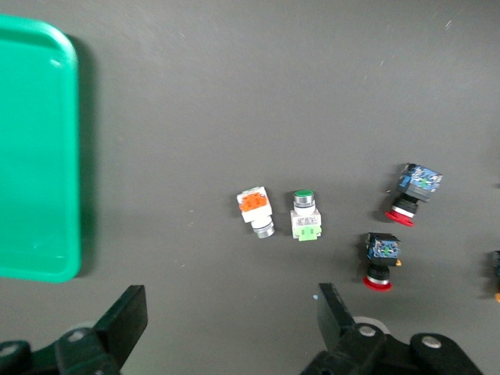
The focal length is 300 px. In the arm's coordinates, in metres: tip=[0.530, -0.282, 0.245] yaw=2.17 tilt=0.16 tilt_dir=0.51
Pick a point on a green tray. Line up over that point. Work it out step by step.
Green tray: pixel (35, 156)
Spot straight below the gripper: (246, 196)
Gap right in the picture ≈ -0.278 m
Gap up in the picture ≈ 0.054 m
Picture right, in the arm's axes = (cos(yaw), sin(yaw)) = (cos(2.17), sin(2.17)) = (-0.564, 0.826)
Picture up, in the arm's axes = (-sin(yaw), cos(yaw)) = (-0.826, -0.564)
Move = gap right * picture right + gap up * picture up = -0.278 * (-0.564, 0.826) + 0.054 * (-0.826, -0.564) = (0.112, -0.260) m
Target = tip + move = (0.530, -0.282) + (0.112, -0.260) = (0.642, -0.542) m
Distance to move = sqrt(0.112^2 + (-0.260)^2) = 0.283 m
Lined up before moving (within 0.02 m)? 0.283 >= 0.02, so no
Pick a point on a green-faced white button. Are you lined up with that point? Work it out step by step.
Green-faced white button: pixel (304, 215)
Spot straight below the gripper: (246, 196)
Gap right in the picture ≈ 0.073 m
Gap up in the picture ≈ -0.026 m
Picture right, in the arm's axes = (cos(yaw), sin(yaw)) = (cos(2.17), sin(2.17)) = (-0.564, 0.826)
Picture up, in the arm's axes = (-sin(yaw), cos(yaw)) = (-0.826, -0.564)
Move = gap right * picture right + gap up * picture up = 0.073 * (-0.564, 0.826) + (-0.026) * (-0.826, -0.564) = (-0.020, 0.075) m
Target = tip + move = (0.530, -0.282) + (-0.020, 0.075) = (0.510, -0.207) m
Distance to move = sqrt((-0.020)^2 + 0.075^2) = 0.078 m
Lined up (within 0.02 m)? 0.078 >= 0.02, so no
